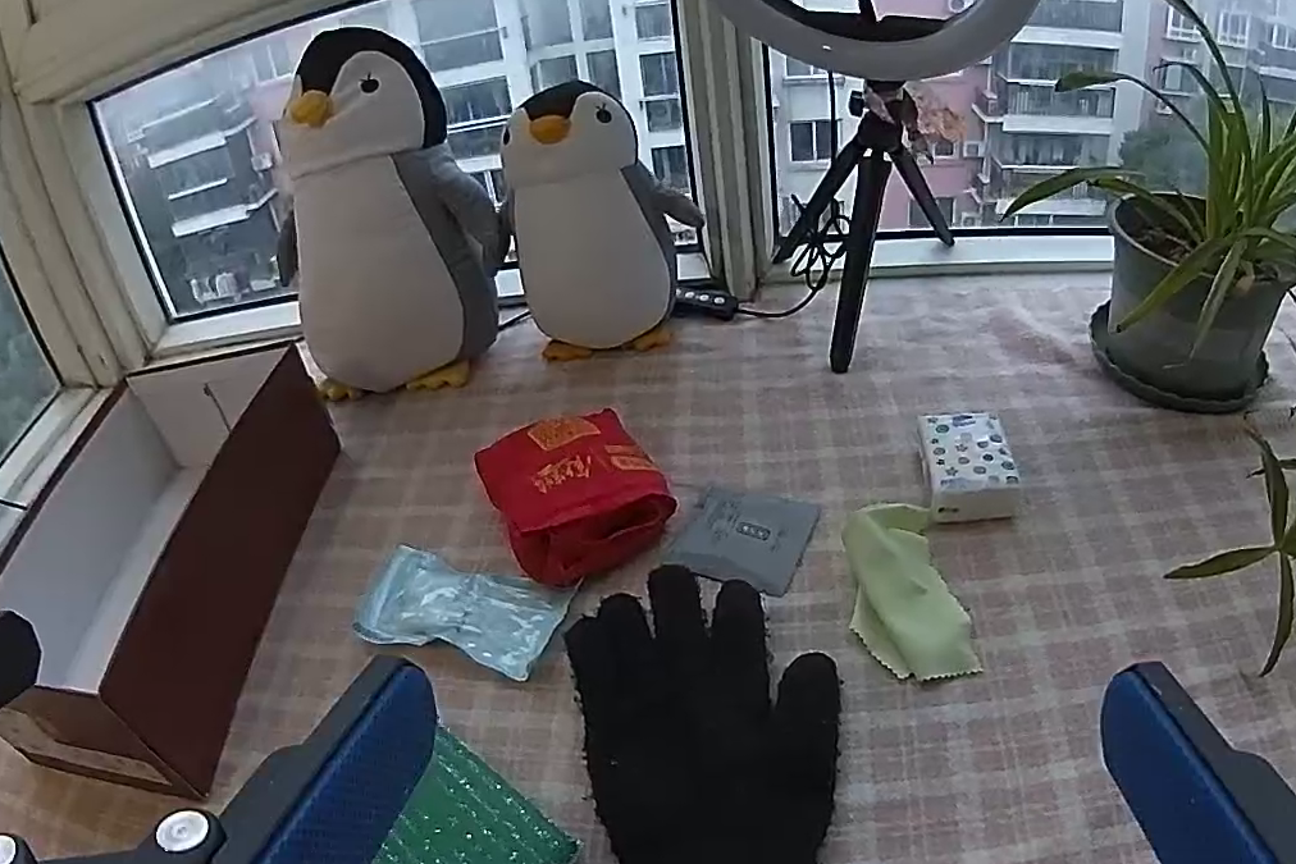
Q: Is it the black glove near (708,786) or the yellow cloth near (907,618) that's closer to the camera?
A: the black glove
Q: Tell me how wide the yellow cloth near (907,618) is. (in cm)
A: ~5.1 centimeters
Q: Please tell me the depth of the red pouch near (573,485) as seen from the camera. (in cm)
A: ~44.8 centimeters
